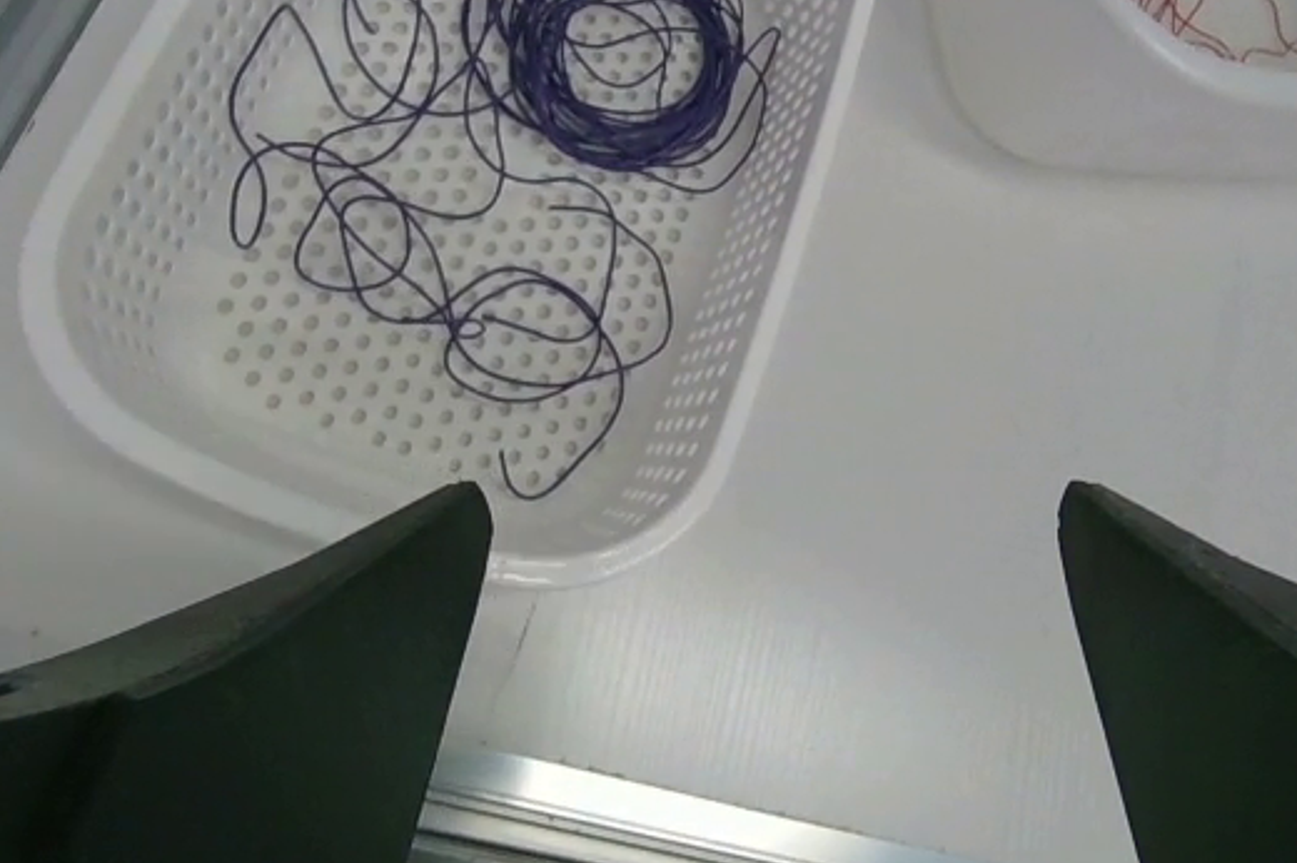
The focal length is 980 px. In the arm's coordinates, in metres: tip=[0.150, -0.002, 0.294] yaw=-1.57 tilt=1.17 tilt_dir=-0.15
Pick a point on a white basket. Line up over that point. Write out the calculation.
White basket: pixel (253, 385)
Where the gripper would land: (585, 578)
Offset right in the image ≈ -0.126 m
Offset up in the image ≈ 0.078 m
Image right, in the arm's axes = (cos(yaw), sin(yaw)) = (cos(-1.57), sin(-1.57)) = (0.001, -1.000)
Image up, in the arm's axes = (-sin(yaw), cos(yaw)) = (1.000, 0.001)
Move = offset right × image right + offset up × image up = -0.126 × (0.001, -1.000) + 0.078 × (1.000, 0.001) = (0.078, 0.126) m
New position = tip + move = (0.150, -0.002) + (0.078, 0.126) = (0.228, 0.124) m
Length of the move = √(0.078² + 0.126²) = 0.148 m
Lined up before the move (within 0.02 m)? 0.148 ≥ 0.02, so no
